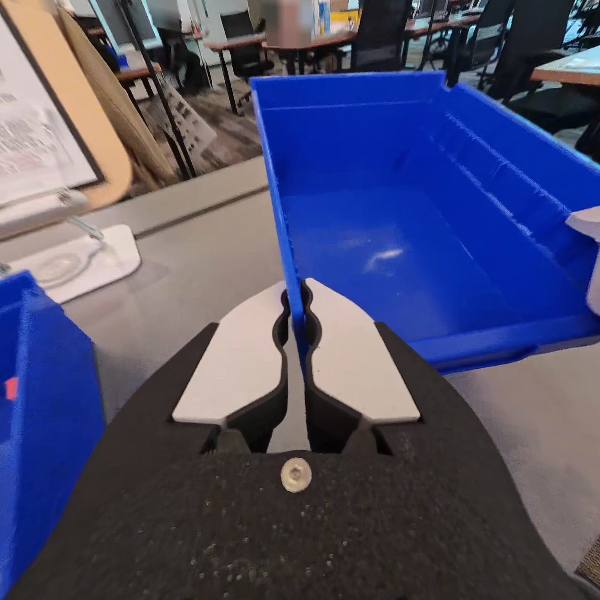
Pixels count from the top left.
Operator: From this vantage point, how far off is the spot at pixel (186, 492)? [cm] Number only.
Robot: 4.6
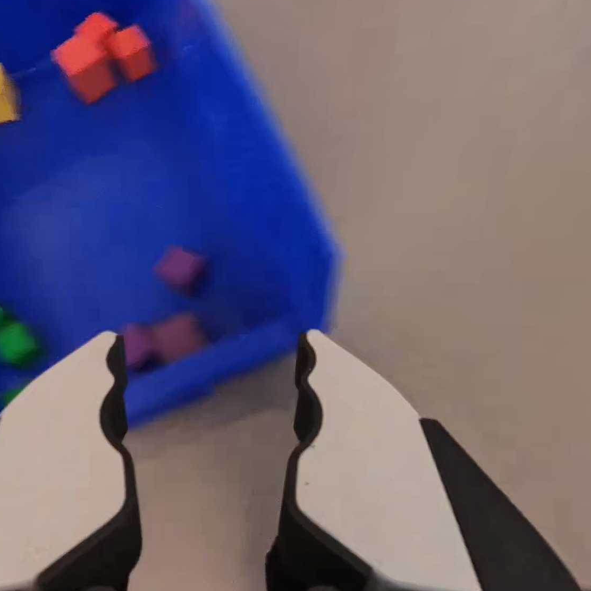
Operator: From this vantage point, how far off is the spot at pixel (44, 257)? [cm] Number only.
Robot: 26.9
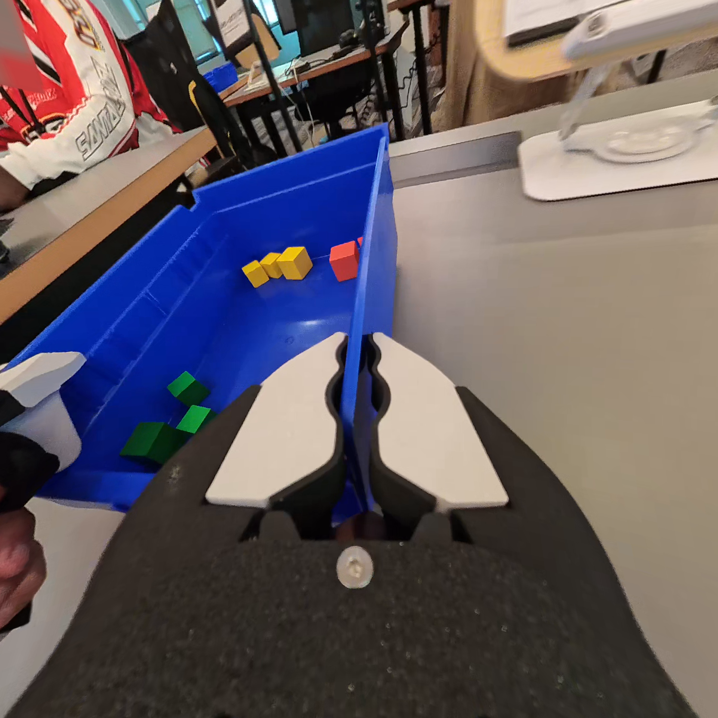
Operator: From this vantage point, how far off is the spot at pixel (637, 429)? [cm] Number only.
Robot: 17.1
